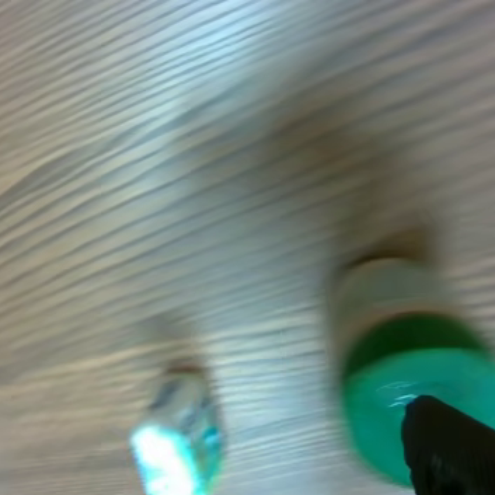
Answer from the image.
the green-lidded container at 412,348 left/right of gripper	right
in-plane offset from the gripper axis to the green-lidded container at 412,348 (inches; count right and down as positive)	3.1, 1.0
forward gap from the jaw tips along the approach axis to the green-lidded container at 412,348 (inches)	2.3
